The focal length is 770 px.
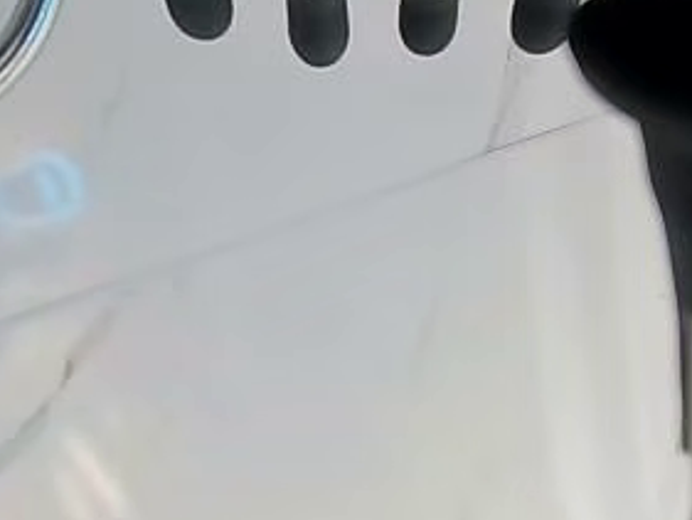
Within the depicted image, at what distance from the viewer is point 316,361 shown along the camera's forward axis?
63.7cm

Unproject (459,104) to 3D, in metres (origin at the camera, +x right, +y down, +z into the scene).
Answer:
(0.102, -0.141, 0.675)

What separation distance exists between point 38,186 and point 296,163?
0.599ft

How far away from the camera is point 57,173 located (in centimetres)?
51.2

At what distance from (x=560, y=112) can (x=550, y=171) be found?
0.06 metres

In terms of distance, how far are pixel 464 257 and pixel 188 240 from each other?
10.43 inches

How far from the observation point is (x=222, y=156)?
1.856 feet

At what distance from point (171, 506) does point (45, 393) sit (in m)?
0.13

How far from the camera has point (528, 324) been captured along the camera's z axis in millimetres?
770

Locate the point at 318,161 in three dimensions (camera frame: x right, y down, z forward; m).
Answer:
(-0.022, -0.079, 0.606)

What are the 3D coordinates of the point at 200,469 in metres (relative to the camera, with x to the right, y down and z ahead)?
(-0.108, 0.156, 0.599)

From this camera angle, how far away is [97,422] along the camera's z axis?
1.815 feet

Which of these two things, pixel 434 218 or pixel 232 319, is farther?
pixel 434 218

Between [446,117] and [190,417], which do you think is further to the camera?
[446,117]

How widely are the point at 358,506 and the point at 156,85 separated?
1.295 ft

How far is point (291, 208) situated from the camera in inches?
23.67

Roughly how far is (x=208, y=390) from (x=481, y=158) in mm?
316

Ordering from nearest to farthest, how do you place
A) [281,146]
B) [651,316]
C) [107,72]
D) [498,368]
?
[107,72], [281,146], [498,368], [651,316]

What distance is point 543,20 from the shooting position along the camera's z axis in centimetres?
15.1

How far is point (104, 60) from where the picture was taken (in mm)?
515

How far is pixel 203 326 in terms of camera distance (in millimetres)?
580

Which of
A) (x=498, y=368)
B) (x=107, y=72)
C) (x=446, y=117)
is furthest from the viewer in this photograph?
(x=498, y=368)

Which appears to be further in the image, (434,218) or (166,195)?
(434,218)
